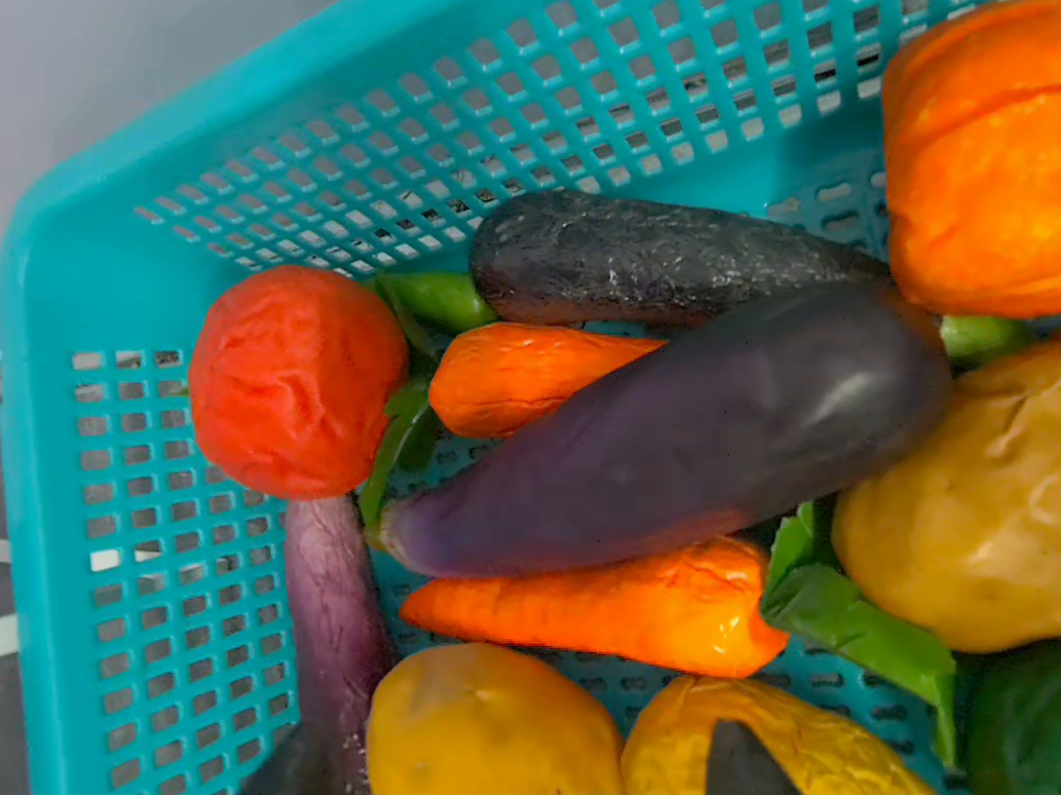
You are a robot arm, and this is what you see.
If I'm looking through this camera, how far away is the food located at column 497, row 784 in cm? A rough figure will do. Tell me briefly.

20 cm, roughly.

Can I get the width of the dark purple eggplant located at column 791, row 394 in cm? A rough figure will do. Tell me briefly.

It measures about 4 cm.

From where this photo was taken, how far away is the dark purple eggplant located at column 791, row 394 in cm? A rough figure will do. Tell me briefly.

Approximately 15 cm.

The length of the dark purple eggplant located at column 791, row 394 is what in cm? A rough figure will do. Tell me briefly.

I'd put the dark purple eggplant located at column 791, row 394 at 17 cm.

